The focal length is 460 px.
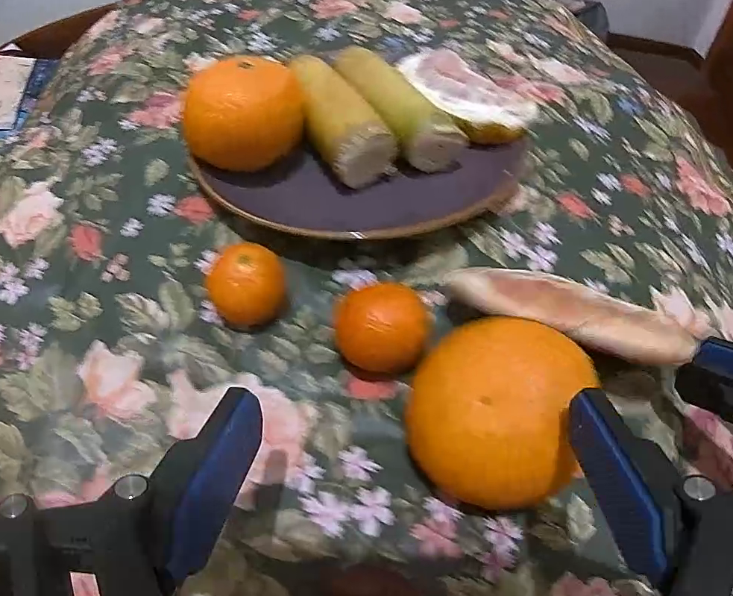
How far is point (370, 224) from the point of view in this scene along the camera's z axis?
0.677ft

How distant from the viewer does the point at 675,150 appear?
0.968 ft

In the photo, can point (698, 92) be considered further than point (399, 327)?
Yes

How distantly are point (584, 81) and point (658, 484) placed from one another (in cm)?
37.2

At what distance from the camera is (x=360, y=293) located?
16.9cm

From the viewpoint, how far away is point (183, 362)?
6.83 inches

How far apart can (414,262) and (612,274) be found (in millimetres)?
100

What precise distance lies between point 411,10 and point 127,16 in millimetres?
362

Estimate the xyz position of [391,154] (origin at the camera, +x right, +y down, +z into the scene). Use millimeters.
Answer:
(12, -72, 222)

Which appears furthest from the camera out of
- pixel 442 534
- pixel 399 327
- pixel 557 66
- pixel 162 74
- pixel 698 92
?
pixel 698 92

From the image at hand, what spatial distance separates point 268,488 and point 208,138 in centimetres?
15.8

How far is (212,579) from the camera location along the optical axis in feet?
0.408

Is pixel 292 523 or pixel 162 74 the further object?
pixel 162 74

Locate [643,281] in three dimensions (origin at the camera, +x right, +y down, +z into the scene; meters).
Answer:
(0.142, -0.007, 0.205)

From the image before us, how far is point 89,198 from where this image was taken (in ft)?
0.695

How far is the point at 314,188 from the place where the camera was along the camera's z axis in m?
0.233

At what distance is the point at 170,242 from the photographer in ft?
0.672
